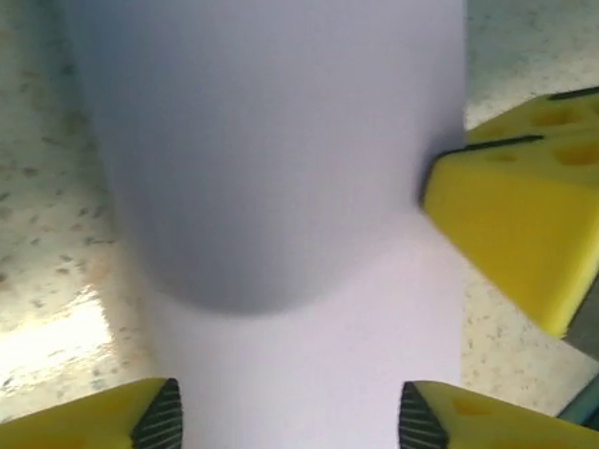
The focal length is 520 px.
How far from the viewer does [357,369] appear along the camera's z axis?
134 millimetres

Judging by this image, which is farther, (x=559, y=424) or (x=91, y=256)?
(x=91, y=256)

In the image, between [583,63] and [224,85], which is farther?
[583,63]

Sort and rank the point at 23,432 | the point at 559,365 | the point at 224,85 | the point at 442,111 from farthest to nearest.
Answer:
the point at 559,365 > the point at 442,111 > the point at 224,85 > the point at 23,432

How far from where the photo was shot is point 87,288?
0.122 metres

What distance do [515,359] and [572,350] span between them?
8.3 cm

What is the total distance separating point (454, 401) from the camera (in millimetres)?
80

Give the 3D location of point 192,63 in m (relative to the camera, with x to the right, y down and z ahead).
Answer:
(-0.019, -0.028, 0.090)

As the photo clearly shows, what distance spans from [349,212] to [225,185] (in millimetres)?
28

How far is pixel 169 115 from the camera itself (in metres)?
0.095

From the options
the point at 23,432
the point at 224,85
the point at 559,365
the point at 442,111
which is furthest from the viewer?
the point at 559,365

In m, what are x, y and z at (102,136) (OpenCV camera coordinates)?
(-0.041, -0.018, 0.107)

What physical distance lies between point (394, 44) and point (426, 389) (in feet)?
0.208

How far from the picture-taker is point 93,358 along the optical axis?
12.7 cm

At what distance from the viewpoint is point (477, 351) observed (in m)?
0.258

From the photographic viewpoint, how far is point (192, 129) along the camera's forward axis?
9.5cm

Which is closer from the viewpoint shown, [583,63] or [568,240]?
[568,240]

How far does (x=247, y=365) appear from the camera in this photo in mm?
122

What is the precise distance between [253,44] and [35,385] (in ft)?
0.302

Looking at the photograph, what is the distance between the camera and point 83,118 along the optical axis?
0.112 meters

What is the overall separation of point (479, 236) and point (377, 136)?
30mm

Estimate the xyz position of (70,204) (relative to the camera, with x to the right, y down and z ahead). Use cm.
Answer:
(-5.1, -0.5, 11.4)
